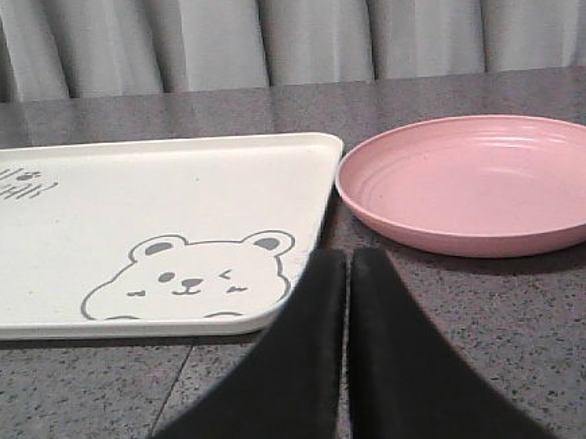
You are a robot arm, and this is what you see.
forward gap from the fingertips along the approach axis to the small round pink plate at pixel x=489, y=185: 31.7 cm
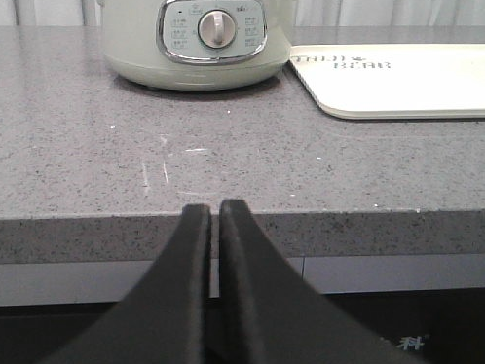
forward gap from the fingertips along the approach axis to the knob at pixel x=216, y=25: 39.6 cm
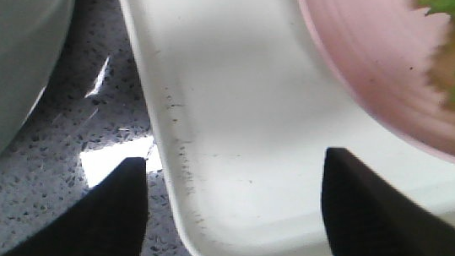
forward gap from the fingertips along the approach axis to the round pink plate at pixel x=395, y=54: 7.9 cm
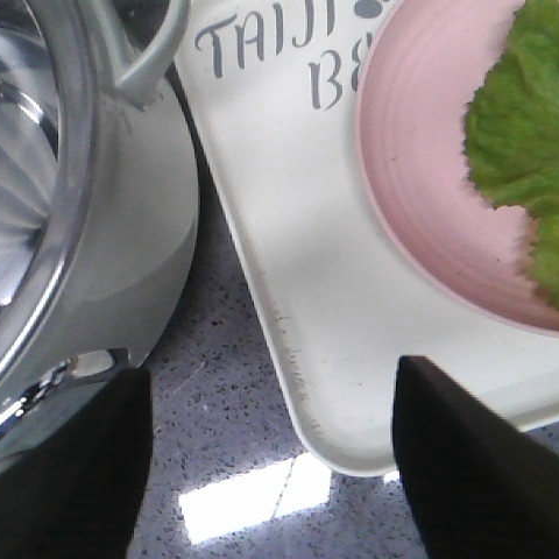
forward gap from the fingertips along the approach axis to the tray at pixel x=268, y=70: 22.8 cm
